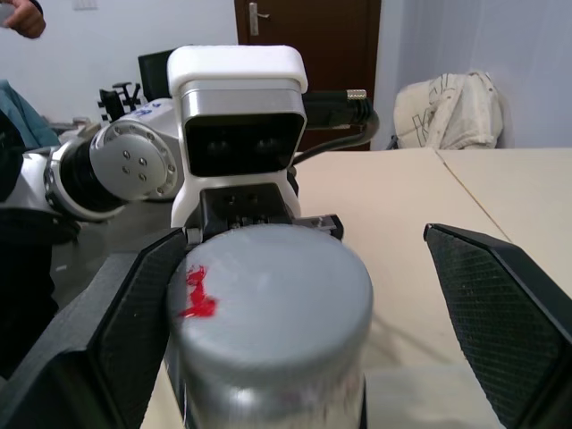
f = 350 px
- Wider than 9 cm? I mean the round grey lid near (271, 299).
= no
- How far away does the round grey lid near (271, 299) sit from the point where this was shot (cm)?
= 7.3
